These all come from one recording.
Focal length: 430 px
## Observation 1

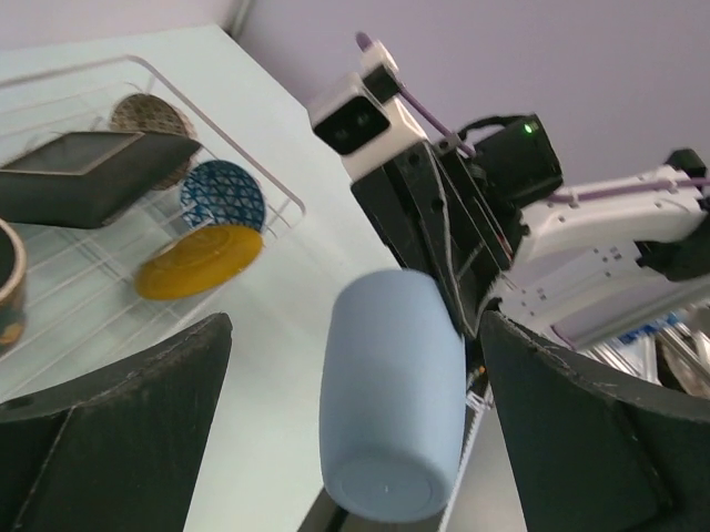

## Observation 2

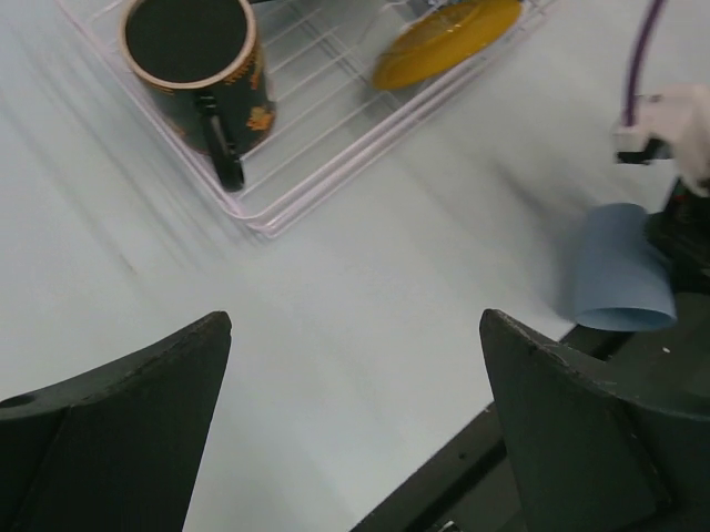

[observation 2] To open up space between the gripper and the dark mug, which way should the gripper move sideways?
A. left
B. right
B

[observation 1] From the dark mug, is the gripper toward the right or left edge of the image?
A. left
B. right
B

